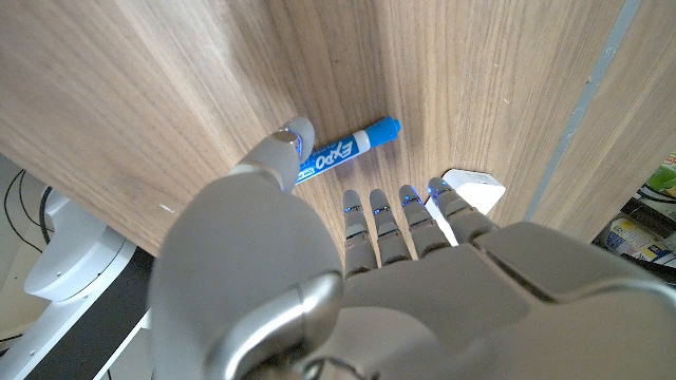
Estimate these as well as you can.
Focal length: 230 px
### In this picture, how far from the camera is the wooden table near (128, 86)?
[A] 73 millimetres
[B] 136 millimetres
B

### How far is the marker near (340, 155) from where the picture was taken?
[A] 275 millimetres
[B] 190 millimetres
B

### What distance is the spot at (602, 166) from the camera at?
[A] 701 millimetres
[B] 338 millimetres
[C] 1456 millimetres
B

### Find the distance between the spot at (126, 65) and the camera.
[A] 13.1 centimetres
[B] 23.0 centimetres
A

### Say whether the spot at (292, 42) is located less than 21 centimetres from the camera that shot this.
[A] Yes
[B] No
A

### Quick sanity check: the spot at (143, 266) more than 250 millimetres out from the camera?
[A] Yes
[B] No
A

